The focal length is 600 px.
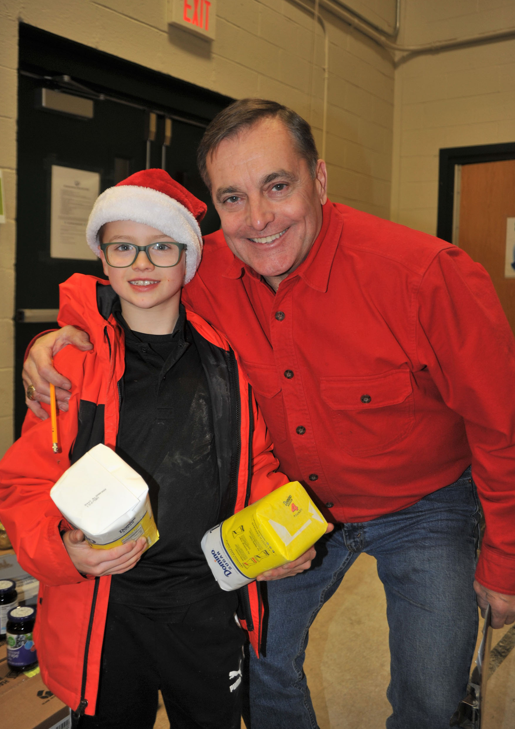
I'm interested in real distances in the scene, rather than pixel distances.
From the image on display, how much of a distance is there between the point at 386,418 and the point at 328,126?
299cm

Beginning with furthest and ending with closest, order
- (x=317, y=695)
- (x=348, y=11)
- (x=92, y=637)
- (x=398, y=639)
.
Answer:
(x=348, y=11)
(x=317, y=695)
(x=398, y=639)
(x=92, y=637)

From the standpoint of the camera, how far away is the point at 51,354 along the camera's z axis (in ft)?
4.02

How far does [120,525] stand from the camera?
3.13 feet

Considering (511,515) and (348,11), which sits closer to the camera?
(511,515)

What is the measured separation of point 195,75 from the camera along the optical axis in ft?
9.45

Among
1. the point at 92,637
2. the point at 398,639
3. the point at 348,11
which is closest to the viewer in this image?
the point at 92,637

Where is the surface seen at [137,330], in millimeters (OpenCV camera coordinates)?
(-267, -75, 1327)

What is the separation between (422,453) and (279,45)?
2.85 meters

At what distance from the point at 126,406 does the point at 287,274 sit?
20.0 inches

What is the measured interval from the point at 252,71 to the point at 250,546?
2.86 m

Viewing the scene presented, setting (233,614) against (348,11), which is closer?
(233,614)

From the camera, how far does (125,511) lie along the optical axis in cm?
95

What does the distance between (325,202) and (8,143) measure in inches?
49.8

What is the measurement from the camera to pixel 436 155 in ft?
14.9

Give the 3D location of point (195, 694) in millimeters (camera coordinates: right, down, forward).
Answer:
(-125, 672, 1223)

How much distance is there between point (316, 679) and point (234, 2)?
314cm

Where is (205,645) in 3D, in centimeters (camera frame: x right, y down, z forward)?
(-11, 58, 123)

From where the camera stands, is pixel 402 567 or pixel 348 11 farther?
pixel 348 11

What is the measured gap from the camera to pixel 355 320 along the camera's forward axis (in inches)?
54.9

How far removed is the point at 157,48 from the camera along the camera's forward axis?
8.78 feet

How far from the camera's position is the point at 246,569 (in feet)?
3.68

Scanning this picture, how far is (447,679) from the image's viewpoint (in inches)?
50.6
